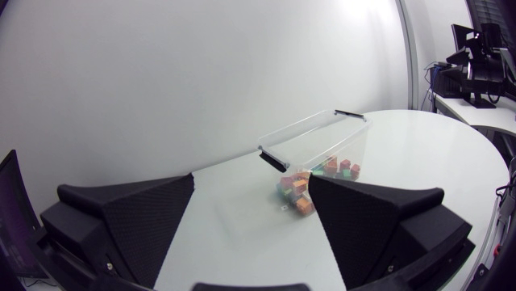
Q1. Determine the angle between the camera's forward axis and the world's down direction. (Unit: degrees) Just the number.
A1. 65

